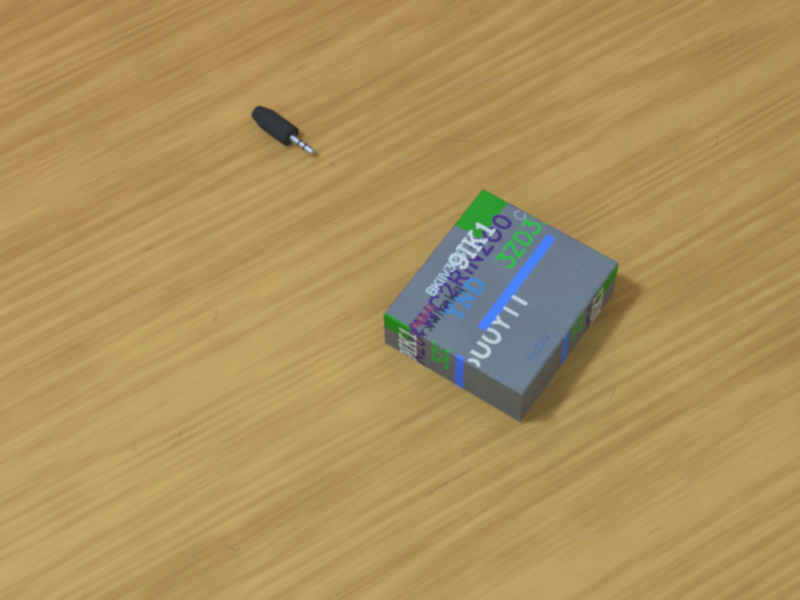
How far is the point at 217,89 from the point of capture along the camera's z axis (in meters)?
0.85

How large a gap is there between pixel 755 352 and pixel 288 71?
0.865 ft

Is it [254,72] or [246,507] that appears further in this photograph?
[254,72]

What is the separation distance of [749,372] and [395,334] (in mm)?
155

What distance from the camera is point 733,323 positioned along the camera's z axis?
2.562 ft

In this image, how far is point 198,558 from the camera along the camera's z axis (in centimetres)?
72.8

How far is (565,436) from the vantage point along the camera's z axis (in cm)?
75.4

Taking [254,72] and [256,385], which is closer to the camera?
[256,385]

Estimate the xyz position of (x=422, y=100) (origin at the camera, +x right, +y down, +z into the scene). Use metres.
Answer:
(0.011, -0.096, 0.847)

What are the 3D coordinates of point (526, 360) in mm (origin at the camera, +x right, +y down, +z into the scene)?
(53, 26, 743)

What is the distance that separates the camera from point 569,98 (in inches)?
33.31

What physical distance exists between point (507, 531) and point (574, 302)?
10.3 centimetres

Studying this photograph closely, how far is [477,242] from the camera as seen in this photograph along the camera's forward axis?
77.3cm

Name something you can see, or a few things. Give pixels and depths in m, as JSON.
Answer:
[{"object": "box", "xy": [500, 304], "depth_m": 0.757}]

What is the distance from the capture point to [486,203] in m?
0.78

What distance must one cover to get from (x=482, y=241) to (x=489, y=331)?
46 millimetres

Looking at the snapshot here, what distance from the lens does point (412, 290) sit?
0.76 metres
